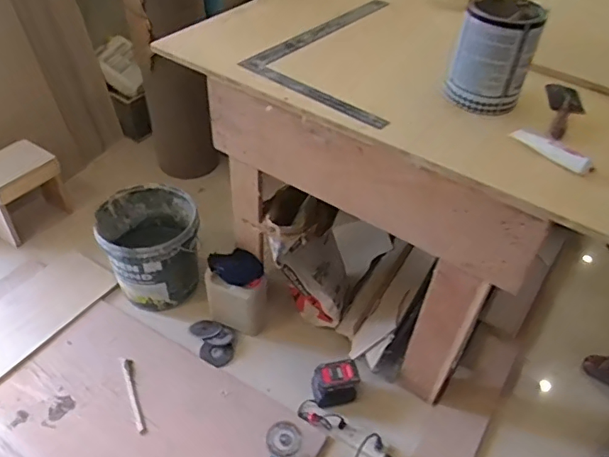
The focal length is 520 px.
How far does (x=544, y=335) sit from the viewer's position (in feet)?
5.88

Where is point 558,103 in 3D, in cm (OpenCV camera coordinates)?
(57.7, -28.4, 118.6)

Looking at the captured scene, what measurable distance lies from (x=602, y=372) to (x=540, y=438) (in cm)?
30.5

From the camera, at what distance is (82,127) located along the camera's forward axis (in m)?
2.30

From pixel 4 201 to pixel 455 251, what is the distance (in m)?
1.55

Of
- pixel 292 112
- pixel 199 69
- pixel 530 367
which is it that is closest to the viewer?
pixel 292 112

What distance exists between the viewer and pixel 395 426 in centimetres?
150.7

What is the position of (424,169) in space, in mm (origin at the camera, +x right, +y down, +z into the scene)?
(234, -116, 1023)

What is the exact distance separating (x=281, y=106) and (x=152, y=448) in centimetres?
97.3

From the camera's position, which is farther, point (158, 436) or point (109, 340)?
point (109, 340)

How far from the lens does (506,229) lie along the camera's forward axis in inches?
38.66

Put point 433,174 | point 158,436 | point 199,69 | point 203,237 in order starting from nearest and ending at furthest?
point 433,174
point 199,69
point 158,436
point 203,237

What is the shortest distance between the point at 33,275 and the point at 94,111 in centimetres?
87.2

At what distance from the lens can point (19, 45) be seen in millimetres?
1957

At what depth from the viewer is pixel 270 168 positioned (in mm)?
1317

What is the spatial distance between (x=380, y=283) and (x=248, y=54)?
0.83 metres

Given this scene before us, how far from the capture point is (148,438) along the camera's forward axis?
144.2 cm

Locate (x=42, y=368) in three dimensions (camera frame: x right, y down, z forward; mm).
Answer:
(-789, 422, 1574)

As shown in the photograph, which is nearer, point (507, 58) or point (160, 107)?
point (507, 58)

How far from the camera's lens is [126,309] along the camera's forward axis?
1736mm

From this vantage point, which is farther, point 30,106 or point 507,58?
point 30,106

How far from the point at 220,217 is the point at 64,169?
767 millimetres

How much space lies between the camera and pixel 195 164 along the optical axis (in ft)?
7.05
